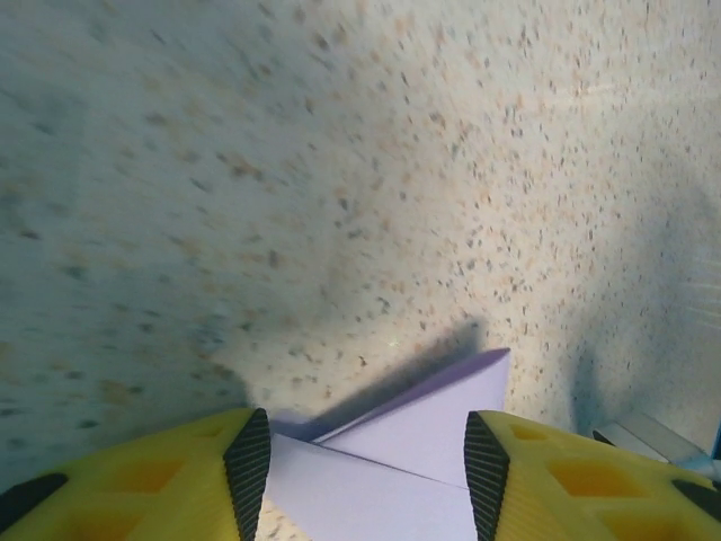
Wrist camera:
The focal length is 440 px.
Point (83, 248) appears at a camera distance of 7.0 cm.
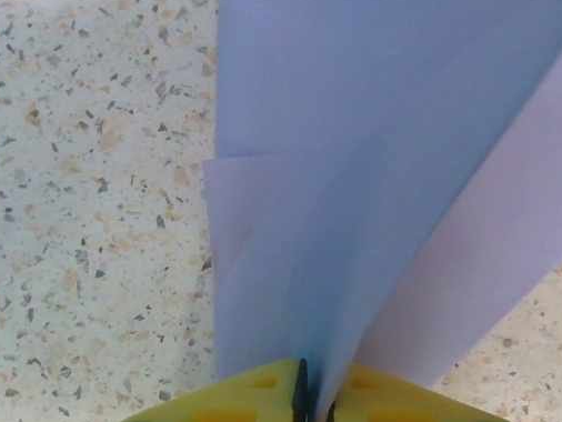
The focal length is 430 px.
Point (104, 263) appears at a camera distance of 10.6 cm.
